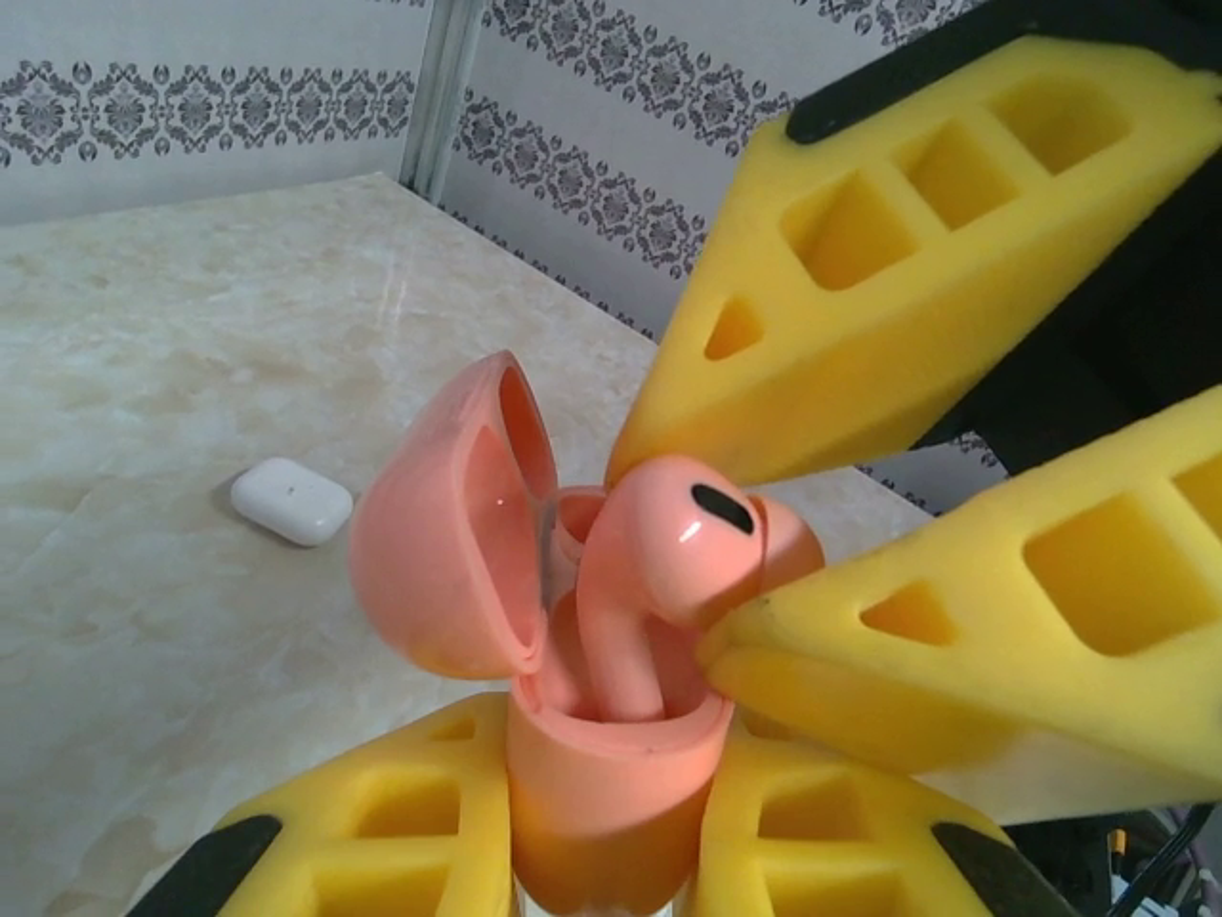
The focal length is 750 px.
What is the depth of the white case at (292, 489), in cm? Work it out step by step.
Physical size ~ 4.0 cm
Edge pixels: (271, 532), (304, 467)
Size in the image = sqrt((304 - 271)**2 + (532 - 467)**2) = 73 px
Depth = focal length * physical size / size in the image = 750 * 4.0 / 73 = 41.1 cm
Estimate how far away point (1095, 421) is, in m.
0.106
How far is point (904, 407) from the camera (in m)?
0.091
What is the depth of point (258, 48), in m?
0.629
